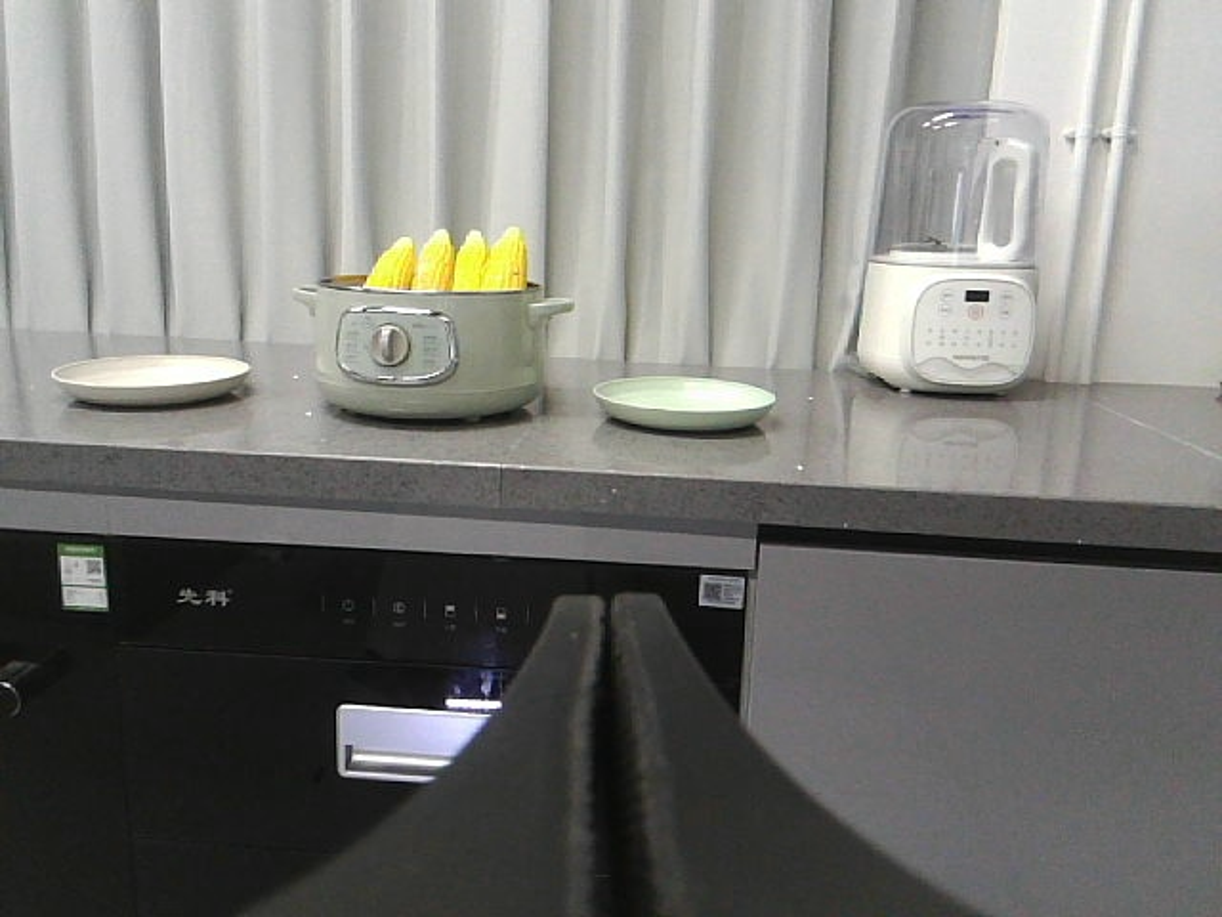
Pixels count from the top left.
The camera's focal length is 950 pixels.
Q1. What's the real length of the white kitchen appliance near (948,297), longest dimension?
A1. 352 mm.

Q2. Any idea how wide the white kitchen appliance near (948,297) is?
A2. 209 mm.

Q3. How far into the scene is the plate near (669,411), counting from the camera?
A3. 938 mm.

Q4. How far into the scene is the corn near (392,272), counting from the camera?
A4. 1049 mm.

